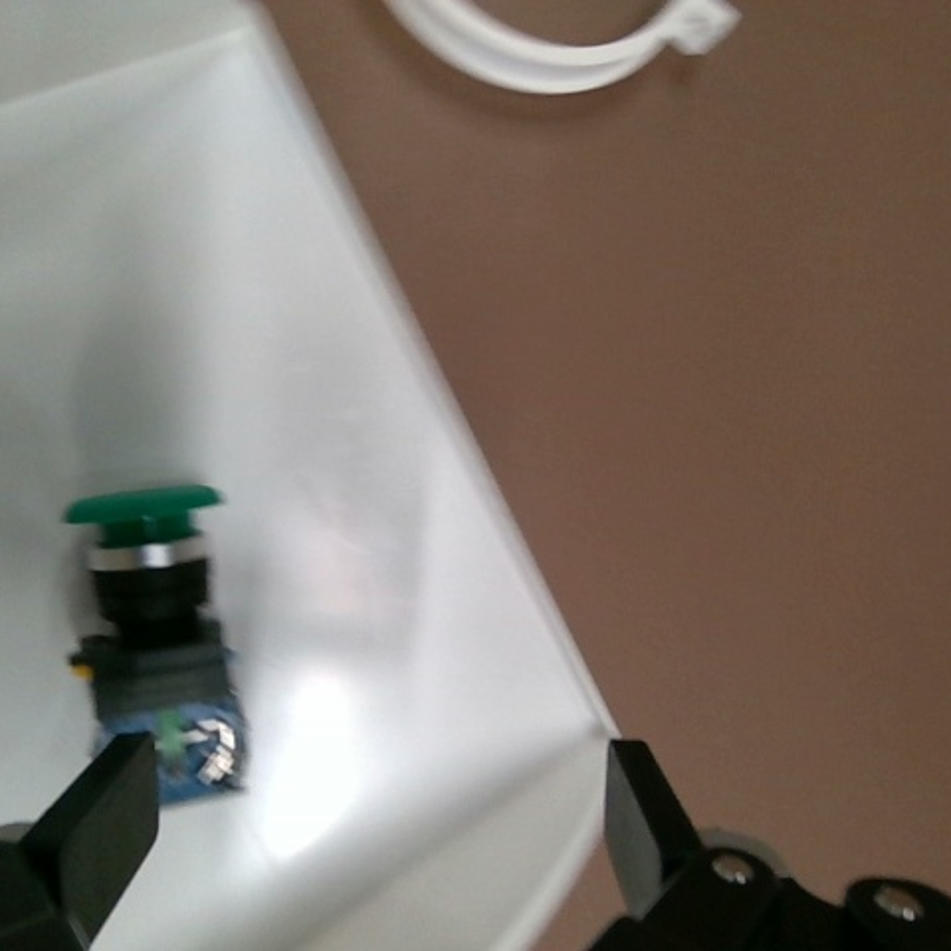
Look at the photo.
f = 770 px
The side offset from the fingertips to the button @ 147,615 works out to sixty-nine millimetres left.
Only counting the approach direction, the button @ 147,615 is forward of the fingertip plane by fifty-one millimetres.
